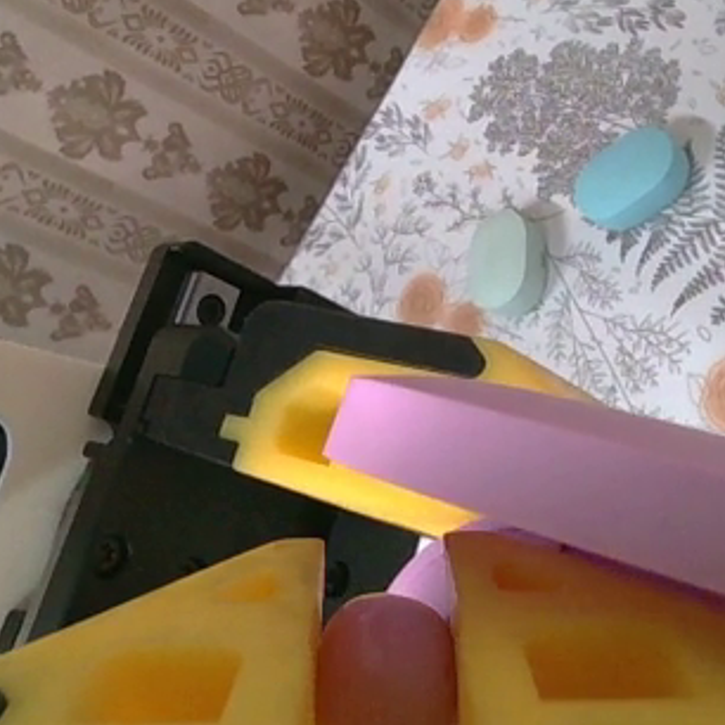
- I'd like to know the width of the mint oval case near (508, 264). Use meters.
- Roughly 0.046 m.
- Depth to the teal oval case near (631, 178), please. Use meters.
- Approximately 0.471 m.
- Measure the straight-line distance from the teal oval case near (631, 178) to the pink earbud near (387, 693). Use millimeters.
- I'd say 419 mm.
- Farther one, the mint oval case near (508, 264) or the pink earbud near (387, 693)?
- The mint oval case is further away.
